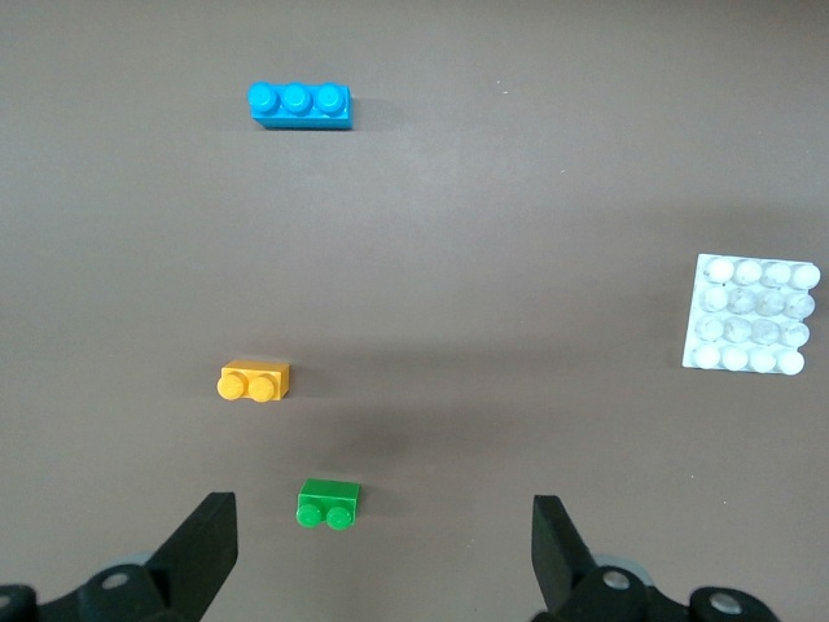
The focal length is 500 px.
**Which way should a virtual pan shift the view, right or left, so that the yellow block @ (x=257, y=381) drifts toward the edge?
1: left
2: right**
2

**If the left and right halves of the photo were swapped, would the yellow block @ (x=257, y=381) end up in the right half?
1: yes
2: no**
1

